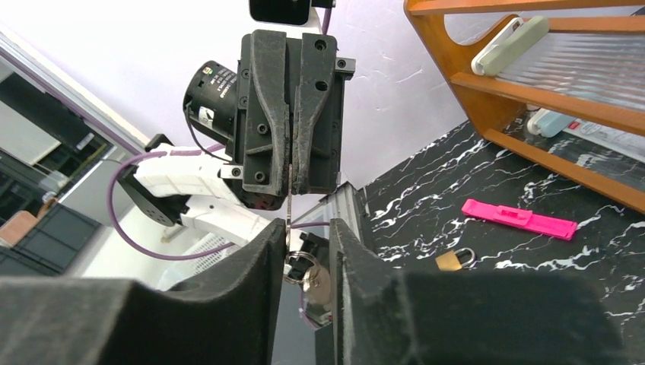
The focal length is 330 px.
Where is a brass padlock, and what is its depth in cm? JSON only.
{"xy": [449, 262], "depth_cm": 50.3}
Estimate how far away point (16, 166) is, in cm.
248.3
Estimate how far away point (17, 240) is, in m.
1.926
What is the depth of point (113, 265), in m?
2.055
